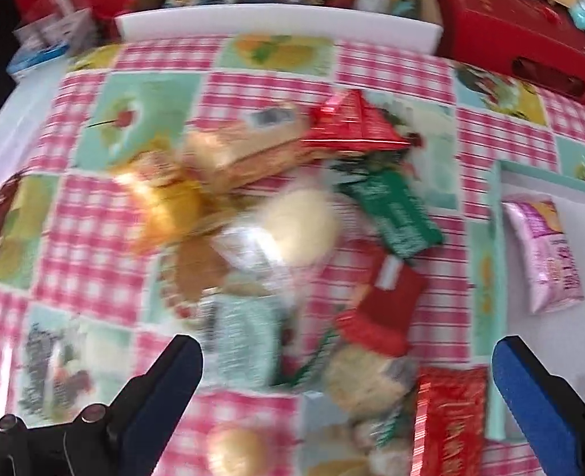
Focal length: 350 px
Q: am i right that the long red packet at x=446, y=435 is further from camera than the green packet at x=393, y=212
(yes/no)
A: no
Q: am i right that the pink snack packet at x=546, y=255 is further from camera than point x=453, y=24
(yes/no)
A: no
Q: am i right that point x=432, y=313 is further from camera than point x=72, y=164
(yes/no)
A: no
